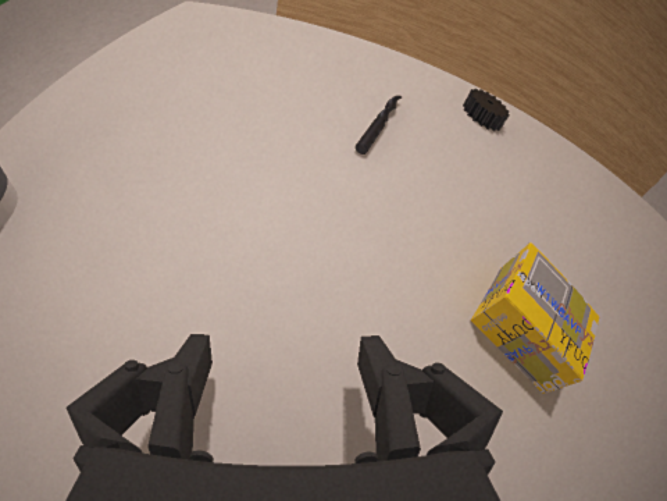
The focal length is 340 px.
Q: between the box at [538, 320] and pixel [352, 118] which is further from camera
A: I think pixel [352, 118].
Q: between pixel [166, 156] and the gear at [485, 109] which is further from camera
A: I think the gear at [485, 109].
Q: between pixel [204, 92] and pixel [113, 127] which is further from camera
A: I think pixel [204, 92].
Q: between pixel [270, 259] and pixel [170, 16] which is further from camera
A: I think pixel [170, 16].
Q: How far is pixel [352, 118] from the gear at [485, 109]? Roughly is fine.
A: 0.13m or so.
